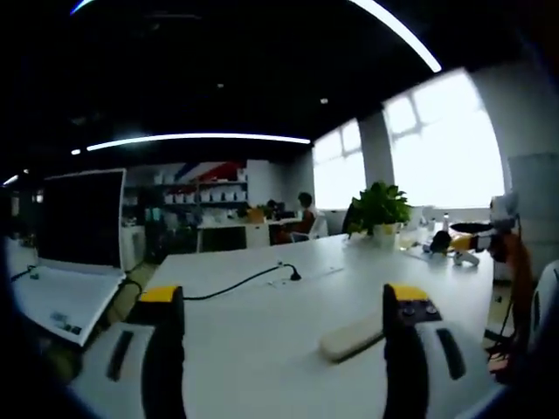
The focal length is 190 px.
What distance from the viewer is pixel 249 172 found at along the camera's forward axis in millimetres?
5138

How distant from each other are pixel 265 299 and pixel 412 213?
1271 millimetres

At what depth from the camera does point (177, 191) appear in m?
4.320

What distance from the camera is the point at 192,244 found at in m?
3.706

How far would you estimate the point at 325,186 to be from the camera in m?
4.010

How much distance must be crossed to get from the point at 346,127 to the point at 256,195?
118.48 inches

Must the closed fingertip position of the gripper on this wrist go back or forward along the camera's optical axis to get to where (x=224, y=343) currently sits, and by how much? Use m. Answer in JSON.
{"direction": "forward", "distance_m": 0.135}

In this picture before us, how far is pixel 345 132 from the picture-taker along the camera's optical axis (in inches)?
129.73

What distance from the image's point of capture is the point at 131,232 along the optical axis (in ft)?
7.623

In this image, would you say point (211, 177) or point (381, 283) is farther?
point (211, 177)

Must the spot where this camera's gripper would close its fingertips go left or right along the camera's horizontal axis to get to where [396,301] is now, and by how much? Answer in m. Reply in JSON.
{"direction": "right", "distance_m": 0.062}

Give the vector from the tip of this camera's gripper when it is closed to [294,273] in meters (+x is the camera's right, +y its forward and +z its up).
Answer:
(0.032, 0.472, -0.182)

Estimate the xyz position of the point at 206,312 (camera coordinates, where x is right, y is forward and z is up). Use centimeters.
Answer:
(-19.9, 37.0, -26.6)

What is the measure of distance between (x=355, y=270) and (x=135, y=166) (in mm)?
5712

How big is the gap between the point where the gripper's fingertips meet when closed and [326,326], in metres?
0.289

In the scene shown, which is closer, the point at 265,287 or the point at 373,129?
the point at 265,287

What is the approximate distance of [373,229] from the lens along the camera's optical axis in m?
0.979

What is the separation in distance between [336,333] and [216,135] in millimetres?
3738

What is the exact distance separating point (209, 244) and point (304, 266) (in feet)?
11.693

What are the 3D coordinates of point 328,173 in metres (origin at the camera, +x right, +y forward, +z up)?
(0.934, 3.880, 0.717)

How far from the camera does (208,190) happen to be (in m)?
4.613

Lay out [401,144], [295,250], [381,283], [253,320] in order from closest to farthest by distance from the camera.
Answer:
[253,320]
[381,283]
[295,250]
[401,144]

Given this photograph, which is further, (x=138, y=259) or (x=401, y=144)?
(x=138, y=259)

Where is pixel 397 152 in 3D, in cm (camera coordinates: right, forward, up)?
(166.2, 226.5, 80.0)

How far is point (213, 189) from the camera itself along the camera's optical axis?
4666 millimetres

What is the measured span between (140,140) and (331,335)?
13.881ft

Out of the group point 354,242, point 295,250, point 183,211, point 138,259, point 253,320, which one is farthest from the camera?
point 183,211
